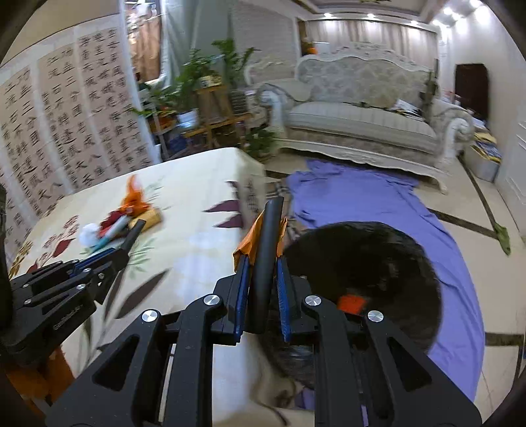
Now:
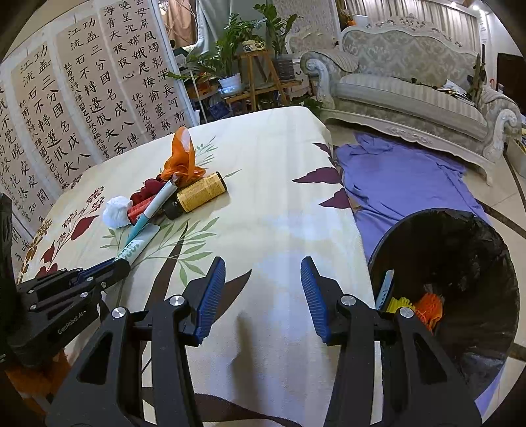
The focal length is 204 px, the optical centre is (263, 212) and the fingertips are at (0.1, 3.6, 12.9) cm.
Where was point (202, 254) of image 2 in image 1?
[145, 259]
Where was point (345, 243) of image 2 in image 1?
[226, 250]
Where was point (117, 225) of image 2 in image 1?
[90, 244]
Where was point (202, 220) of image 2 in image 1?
[145, 239]
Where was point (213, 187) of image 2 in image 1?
[154, 217]
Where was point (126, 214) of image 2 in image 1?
[96, 236]
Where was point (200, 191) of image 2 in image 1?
[145, 220]
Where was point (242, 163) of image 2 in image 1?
[177, 198]
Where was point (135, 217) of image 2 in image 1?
[101, 239]
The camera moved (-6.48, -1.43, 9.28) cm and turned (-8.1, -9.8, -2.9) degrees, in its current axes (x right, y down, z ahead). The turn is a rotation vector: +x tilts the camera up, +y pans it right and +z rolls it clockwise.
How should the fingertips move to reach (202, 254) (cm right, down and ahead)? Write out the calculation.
Same point in image 1: (145, 259)
Lens distortion: too large to triangulate
Depth ≈ 16.6 cm
Right of the camera ≈ -5.2 cm
Down from the camera ≈ 3.6 cm
Offset = (right, down, depth) − fingertips = (-5.2, 3.6, 16.6) − (0.1, 3.6, 12.9) = (-5.3, 0.0, 3.7) cm
Between the fingers? no
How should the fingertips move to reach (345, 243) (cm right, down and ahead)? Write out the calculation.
Same point in image 1: (226, 250)
Lens distortion: too large to triangulate
Depth ≈ 14.2 cm
Right of the camera ≈ 6.1 cm
Down from the camera ≈ 2.3 cm
Offset = (right, down, depth) − fingertips = (6.1, 2.3, 14.2) − (0.1, 3.6, 12.9) = (6.0, -1.3, 1.3) cm
Between the fingers? no
